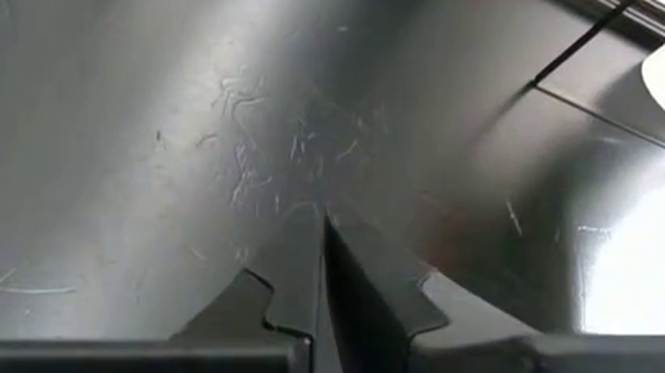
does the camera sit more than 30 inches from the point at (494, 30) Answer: no
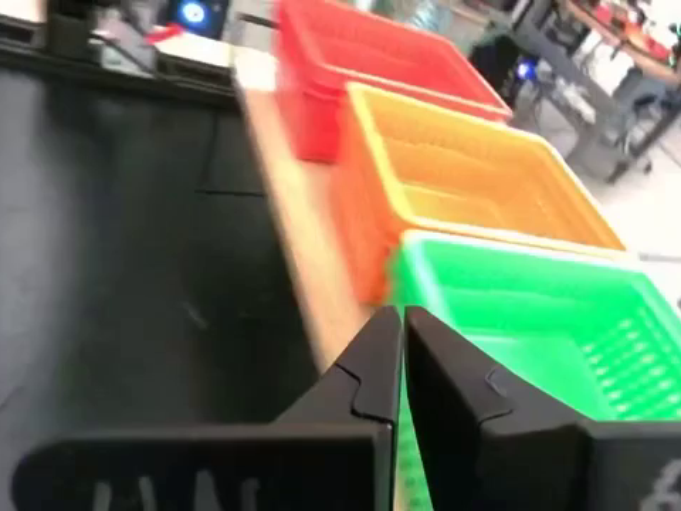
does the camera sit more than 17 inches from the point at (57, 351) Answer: no
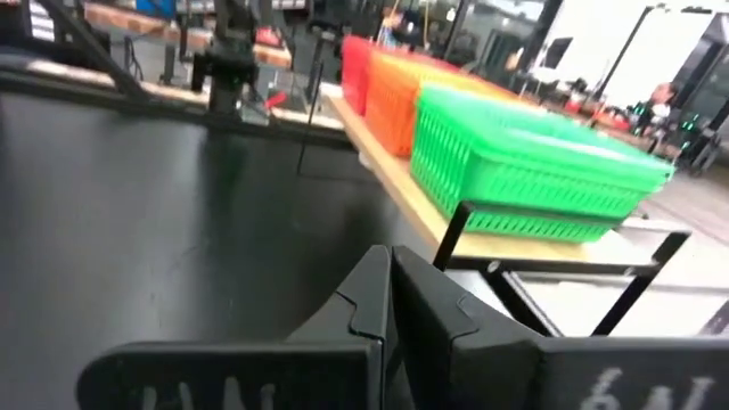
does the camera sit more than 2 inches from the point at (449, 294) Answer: yes
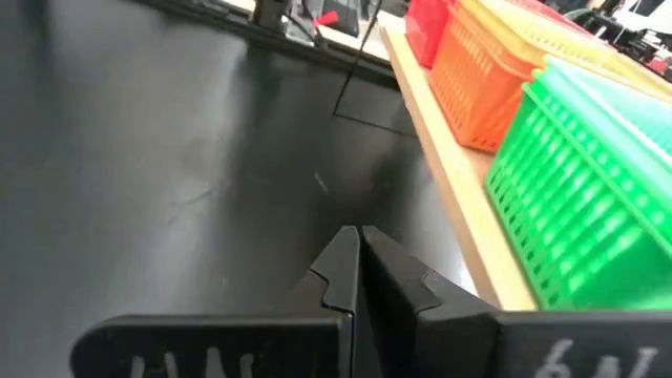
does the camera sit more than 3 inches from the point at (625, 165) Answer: yes
